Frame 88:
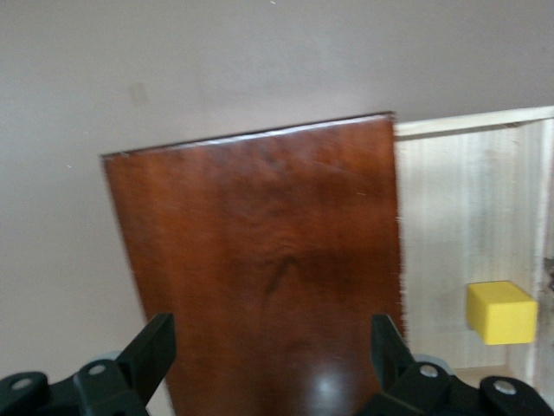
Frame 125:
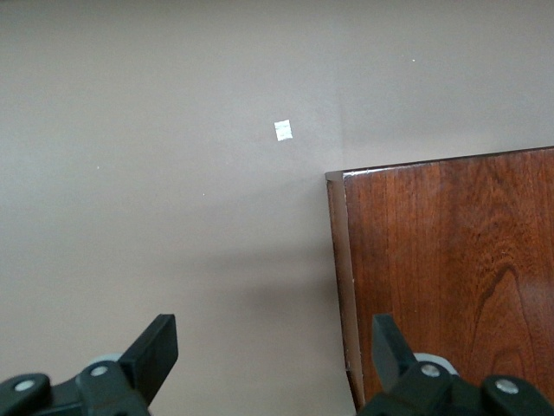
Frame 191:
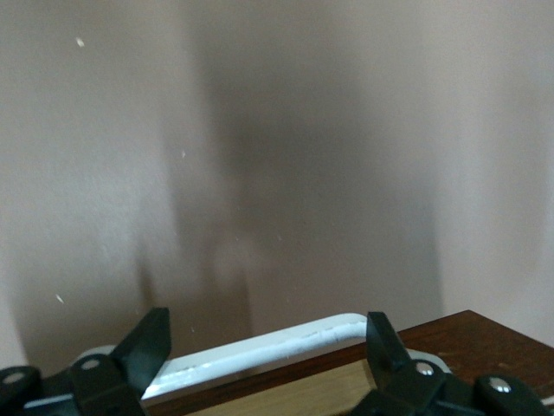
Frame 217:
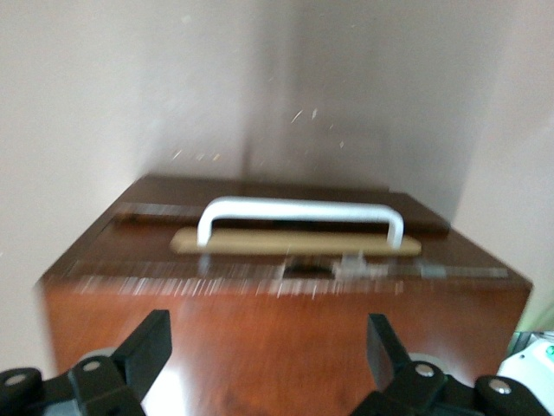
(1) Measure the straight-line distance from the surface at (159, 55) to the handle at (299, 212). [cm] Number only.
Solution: 23.9
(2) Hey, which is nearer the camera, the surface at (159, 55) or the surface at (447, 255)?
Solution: surface at (447, 255)
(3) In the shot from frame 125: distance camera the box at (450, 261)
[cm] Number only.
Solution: 33.7
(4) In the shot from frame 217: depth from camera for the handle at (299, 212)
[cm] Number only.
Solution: 25.6
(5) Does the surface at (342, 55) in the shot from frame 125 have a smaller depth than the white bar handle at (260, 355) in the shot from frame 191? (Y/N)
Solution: N
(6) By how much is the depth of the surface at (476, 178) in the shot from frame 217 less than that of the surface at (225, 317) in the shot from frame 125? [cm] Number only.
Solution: 12.2
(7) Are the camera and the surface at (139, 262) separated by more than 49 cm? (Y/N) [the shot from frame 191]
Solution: N
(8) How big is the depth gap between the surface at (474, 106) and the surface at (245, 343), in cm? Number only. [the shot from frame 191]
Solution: 17.4
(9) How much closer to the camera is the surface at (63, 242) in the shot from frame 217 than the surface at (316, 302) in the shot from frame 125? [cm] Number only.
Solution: 15.4
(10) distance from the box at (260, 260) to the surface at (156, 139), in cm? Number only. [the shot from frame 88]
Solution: 30.0
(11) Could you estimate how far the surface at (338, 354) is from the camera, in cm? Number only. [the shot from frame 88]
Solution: 32.9
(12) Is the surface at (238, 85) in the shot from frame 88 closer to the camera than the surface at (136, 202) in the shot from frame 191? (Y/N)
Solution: N
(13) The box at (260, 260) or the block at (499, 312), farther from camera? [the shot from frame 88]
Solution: block
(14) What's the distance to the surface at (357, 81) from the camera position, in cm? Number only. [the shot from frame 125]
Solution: 52.6
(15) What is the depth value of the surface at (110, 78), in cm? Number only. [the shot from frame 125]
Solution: 54.3
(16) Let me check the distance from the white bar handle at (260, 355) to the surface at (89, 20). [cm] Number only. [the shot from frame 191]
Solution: 26.3
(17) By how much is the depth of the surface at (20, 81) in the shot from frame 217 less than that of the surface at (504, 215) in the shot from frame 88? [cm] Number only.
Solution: 13.6
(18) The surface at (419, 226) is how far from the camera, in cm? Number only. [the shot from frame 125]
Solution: 33.4
